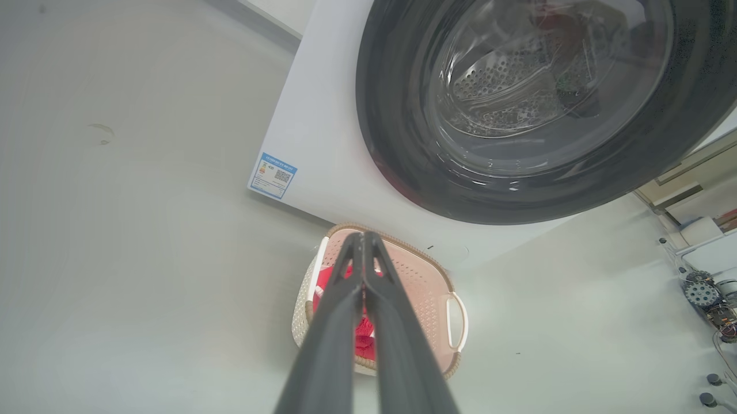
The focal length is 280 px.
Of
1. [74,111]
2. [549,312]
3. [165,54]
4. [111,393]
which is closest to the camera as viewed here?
[111,393]

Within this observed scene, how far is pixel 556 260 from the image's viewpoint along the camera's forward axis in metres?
1.137

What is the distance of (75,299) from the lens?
361 millimetres

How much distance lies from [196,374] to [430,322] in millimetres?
410

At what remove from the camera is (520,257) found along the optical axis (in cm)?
103.9

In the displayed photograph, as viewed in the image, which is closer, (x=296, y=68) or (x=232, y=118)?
(x=296, y=68)

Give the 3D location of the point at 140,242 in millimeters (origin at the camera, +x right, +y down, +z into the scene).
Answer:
(-366, 35, 440)

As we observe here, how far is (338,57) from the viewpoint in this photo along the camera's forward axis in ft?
1.164

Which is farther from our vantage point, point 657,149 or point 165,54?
point 165,54

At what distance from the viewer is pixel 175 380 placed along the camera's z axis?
1.226 ft

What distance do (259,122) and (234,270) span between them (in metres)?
0.414

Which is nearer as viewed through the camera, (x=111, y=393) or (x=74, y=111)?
(x=111, y=393)

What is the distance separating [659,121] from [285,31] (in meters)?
1.019

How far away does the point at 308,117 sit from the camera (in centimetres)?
42.6

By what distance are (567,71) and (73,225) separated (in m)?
0.742

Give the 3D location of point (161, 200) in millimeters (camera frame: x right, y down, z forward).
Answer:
(-370, -34, 491)

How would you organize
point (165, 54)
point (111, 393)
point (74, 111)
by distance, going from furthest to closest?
point (165, 54)
point (74, 111)
point (111, 393)

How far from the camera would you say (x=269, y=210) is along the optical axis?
23.63 inches

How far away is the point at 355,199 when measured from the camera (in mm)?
563

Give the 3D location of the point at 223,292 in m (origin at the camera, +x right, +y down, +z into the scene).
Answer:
(-0.244, 0.121, 0.465)

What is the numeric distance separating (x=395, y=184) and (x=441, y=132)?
11.1cm

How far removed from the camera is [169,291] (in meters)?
0.425

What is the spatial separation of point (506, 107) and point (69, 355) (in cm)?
67.9
